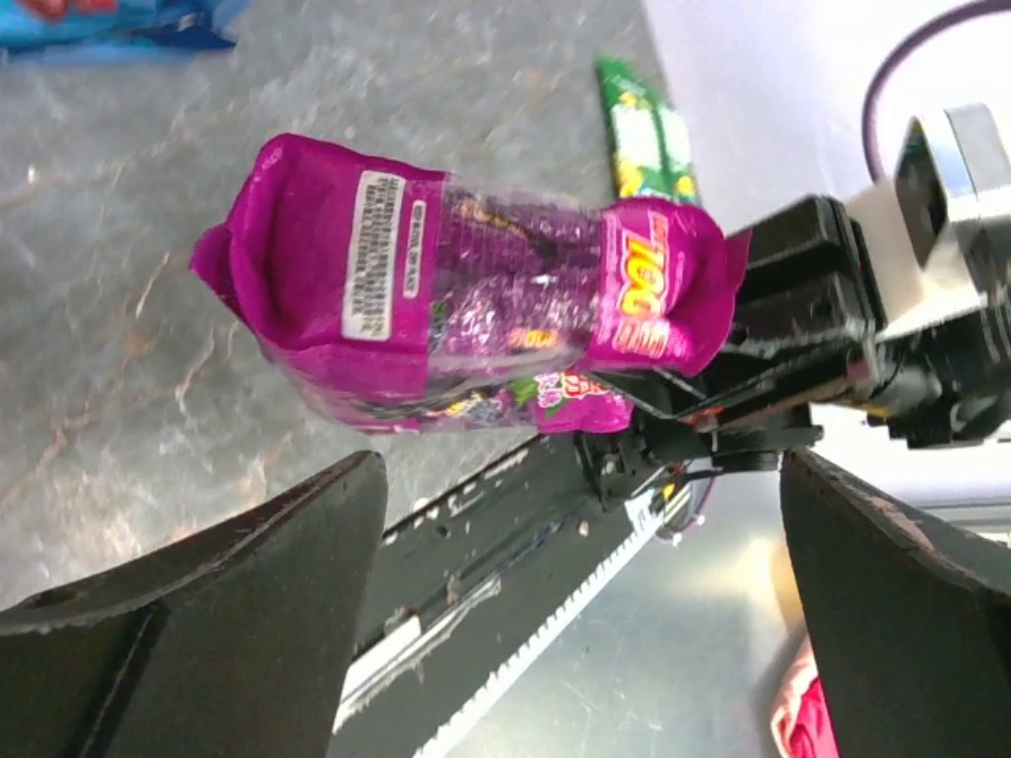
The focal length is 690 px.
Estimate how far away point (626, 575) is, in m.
0.56
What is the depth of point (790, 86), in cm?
73.8
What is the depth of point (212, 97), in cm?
34.5
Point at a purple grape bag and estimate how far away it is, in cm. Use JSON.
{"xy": [436, 299], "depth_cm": 19.4}
